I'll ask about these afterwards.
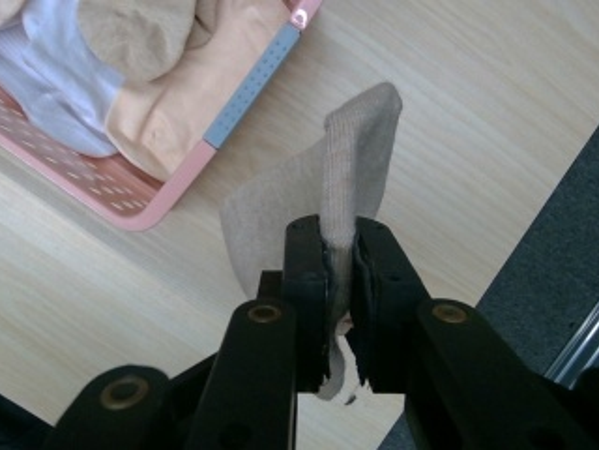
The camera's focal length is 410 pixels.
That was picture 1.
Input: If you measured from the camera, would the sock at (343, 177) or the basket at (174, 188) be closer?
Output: The sock
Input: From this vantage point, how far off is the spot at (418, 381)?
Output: 7.0 cm
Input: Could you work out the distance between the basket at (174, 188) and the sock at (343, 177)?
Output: 14.5 cm
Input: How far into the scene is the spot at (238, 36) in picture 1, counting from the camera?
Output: 29.3 cm
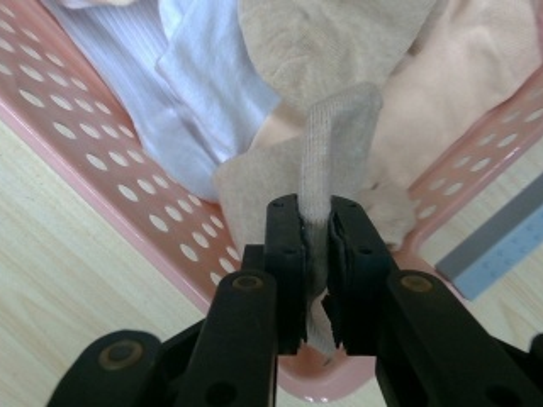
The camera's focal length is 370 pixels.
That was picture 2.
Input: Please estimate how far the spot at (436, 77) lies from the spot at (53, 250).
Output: 22.6 cm
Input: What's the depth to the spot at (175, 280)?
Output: 12.1 cm
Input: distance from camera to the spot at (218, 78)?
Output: 16.5 cm
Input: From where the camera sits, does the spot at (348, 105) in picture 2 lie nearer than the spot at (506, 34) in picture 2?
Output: Yes
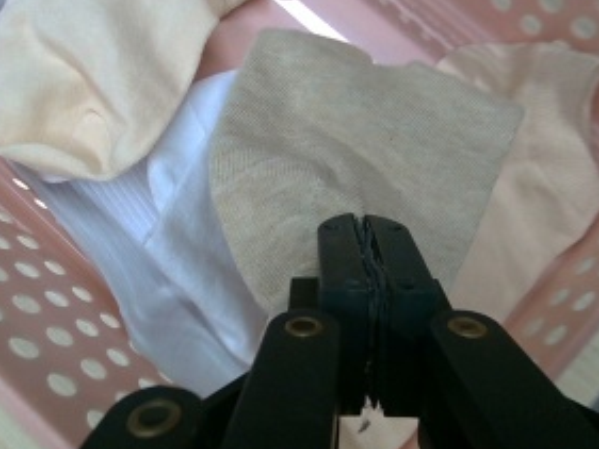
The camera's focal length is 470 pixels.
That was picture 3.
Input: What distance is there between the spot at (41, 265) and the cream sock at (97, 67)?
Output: 7.6 cm
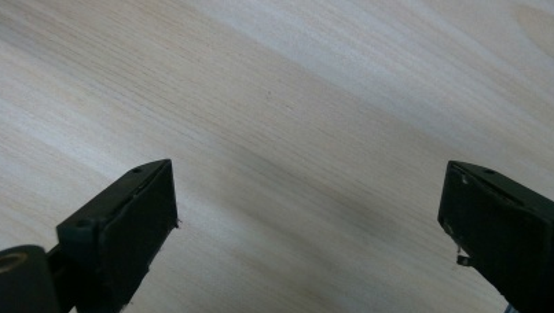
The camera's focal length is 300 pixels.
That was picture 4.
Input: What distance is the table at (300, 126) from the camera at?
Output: 12.9 cm
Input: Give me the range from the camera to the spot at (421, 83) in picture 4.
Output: 12.7 cm
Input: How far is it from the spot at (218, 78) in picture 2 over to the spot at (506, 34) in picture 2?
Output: 13.7 cm
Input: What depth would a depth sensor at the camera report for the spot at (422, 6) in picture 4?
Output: 12.6 cm
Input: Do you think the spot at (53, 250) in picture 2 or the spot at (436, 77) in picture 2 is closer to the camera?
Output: The spot at (436, 77) in picture 2
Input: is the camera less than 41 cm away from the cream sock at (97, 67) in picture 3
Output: Yes
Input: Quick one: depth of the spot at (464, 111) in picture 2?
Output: 18.4 cm
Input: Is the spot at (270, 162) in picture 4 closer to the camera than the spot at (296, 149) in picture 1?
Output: Yes
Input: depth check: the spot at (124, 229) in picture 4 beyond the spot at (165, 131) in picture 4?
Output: No
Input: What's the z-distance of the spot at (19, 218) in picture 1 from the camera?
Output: 29.8 cm
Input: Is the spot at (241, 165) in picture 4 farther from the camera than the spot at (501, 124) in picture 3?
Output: No
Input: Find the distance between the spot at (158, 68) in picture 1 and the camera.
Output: 26.9 cm
